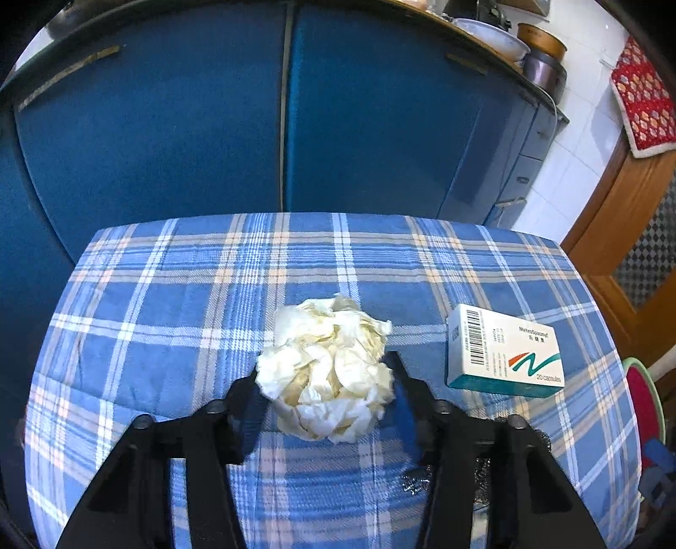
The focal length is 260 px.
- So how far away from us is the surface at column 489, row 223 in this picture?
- 92.6 cm from the camera.
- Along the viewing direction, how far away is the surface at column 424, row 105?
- That's 37.4 cm.
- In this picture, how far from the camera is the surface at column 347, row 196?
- That's 46.9 cm.
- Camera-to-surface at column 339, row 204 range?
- Approximately 47.6 cm.
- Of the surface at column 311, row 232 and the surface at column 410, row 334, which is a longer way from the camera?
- The surface at column 311, row 232, it's more distant.
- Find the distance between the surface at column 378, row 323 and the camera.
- Looks like 11.7 cm.
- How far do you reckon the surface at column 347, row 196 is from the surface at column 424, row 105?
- My estimate is 23.8 cm.
